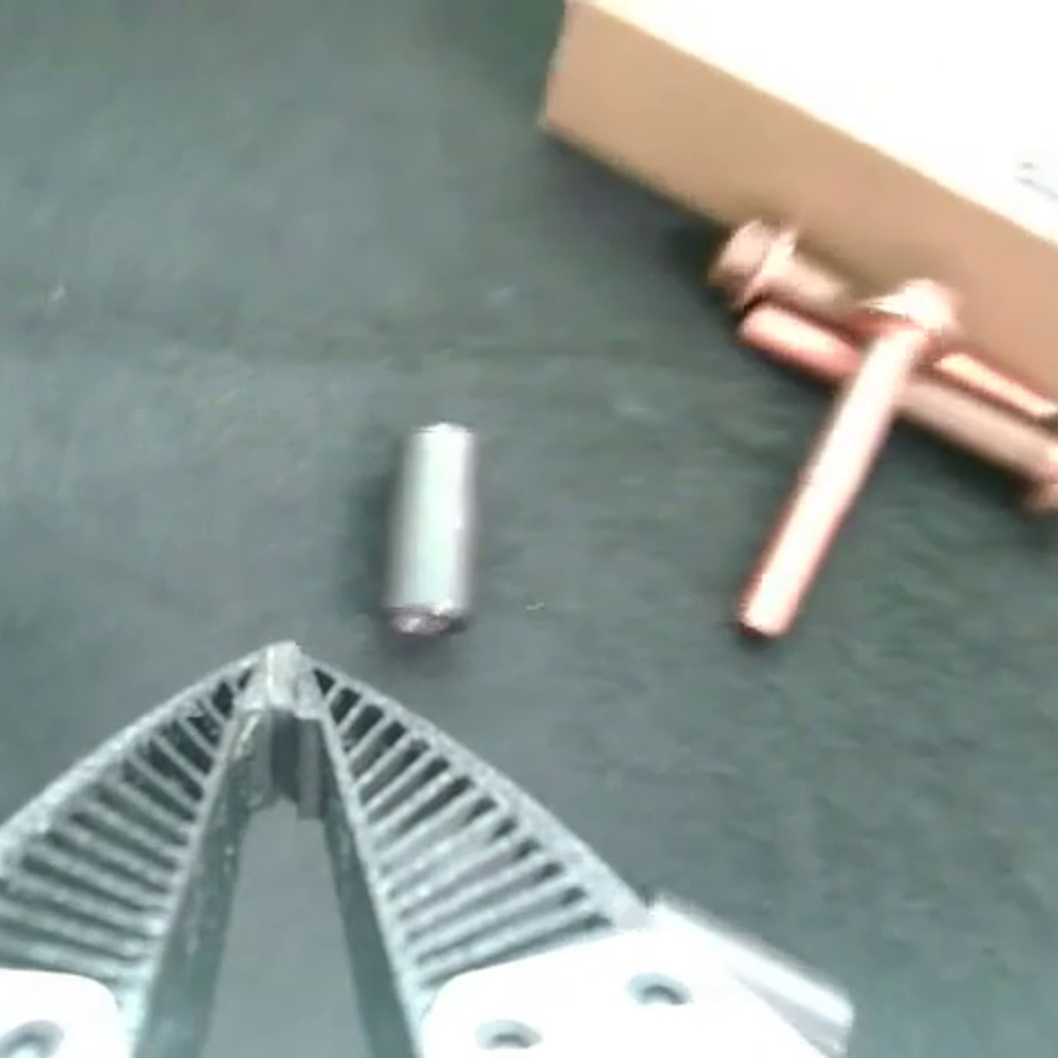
- depth of the short dark sleeve
Answer in inches.
- Around 7.1 inches.
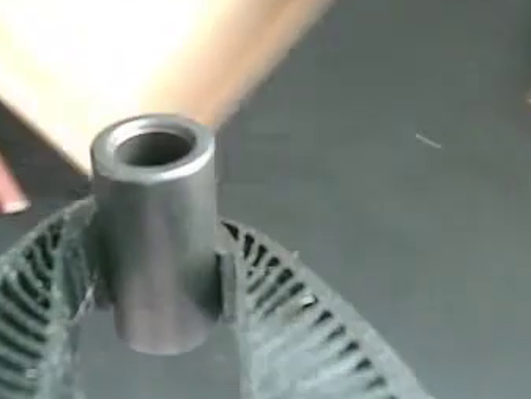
- depth of the held sleeve
Answer in inches.
- Around 4.3 inches.
